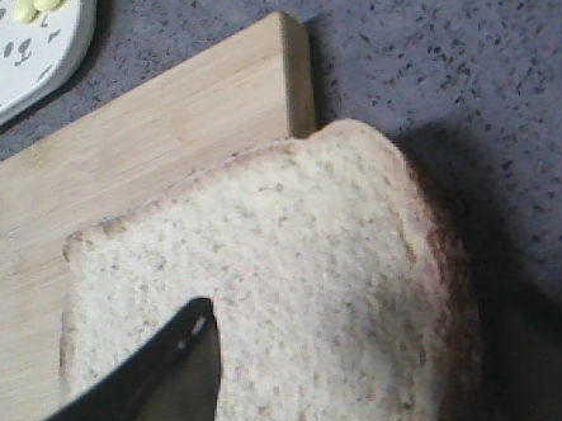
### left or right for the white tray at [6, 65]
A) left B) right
A

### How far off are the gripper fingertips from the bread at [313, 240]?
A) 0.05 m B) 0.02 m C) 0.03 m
A

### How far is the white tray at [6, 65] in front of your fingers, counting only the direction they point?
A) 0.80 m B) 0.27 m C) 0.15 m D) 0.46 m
B

